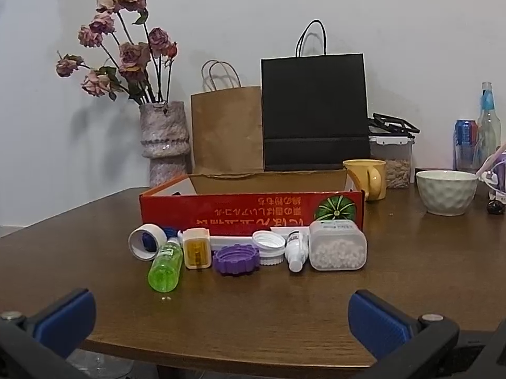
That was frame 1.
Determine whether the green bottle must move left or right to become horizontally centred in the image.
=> right
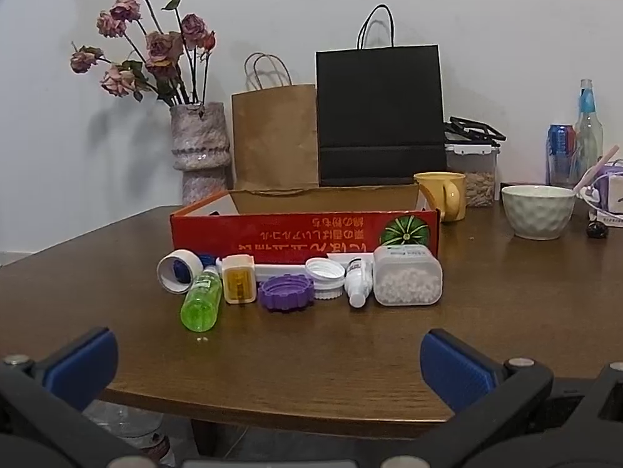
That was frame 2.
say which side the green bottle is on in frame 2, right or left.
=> left
